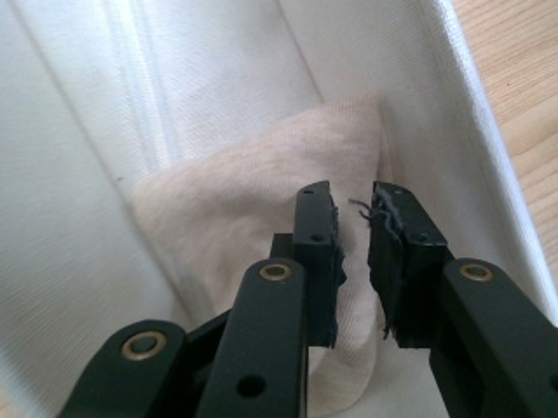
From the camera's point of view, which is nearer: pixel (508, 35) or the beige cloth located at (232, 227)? The beige cloth located at (232, 227).
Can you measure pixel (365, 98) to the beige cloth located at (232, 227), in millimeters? 65 mm.
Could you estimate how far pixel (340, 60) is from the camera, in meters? 0.129 m.
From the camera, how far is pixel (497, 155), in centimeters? 7.3 cm.
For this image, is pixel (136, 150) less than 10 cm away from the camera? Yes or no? No.
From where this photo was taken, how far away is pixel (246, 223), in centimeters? 13.7 cm.
